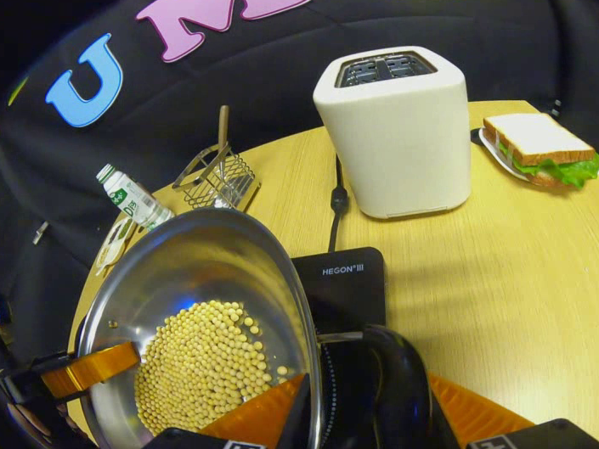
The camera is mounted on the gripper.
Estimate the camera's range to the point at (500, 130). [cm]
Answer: 23.9
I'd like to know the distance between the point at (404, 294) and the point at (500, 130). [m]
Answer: 0.245
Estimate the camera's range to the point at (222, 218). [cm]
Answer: 19.7
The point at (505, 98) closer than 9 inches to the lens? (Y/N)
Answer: N
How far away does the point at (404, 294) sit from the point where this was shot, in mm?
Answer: 216
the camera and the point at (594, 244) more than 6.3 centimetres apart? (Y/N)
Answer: Y
